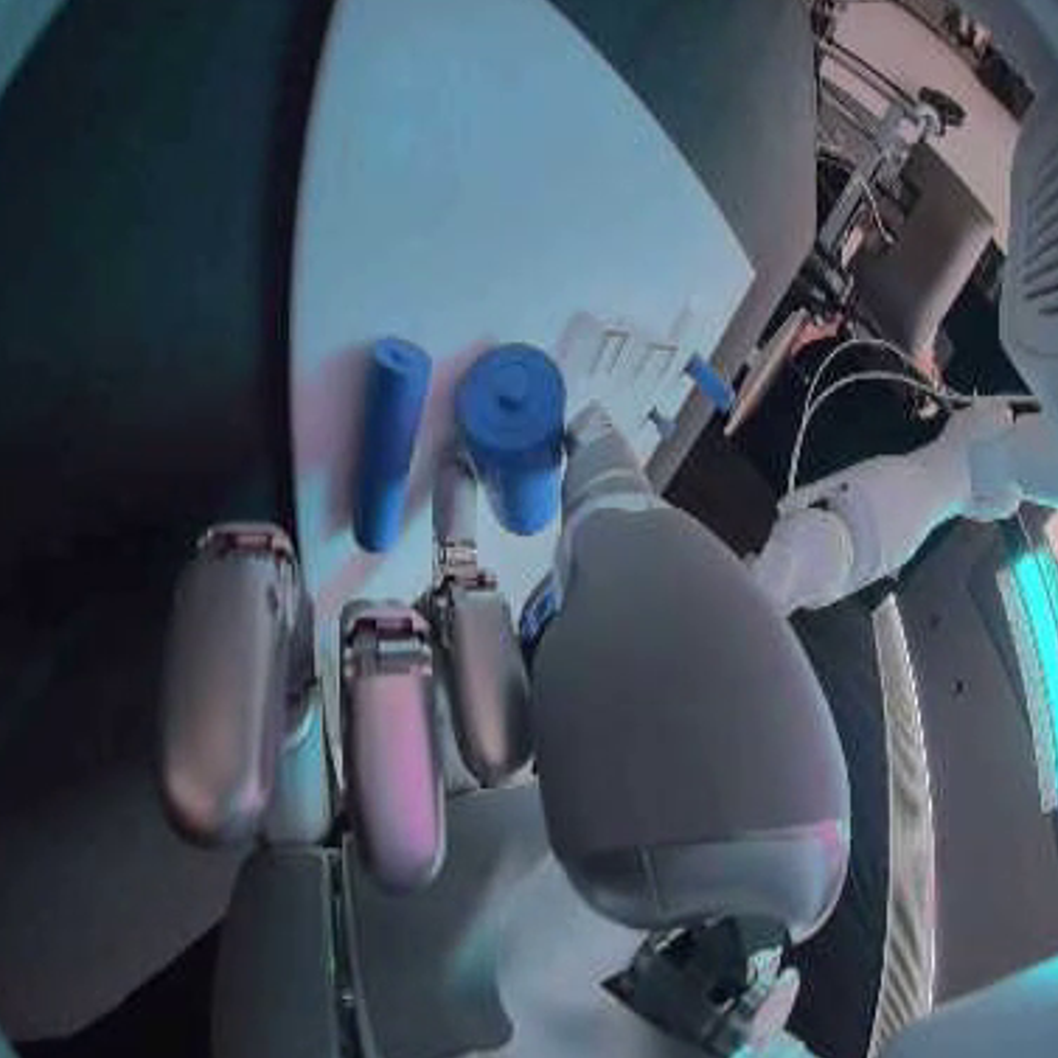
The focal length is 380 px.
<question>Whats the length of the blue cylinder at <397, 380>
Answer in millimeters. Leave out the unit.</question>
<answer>53</answer>
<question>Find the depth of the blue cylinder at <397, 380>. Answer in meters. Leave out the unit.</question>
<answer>0.085</answer>
